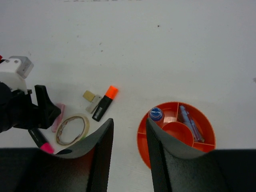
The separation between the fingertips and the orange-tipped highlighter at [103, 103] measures 12 inches.
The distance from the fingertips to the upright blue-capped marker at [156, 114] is 5 inches.
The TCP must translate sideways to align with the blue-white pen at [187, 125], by 4 inches to the right.
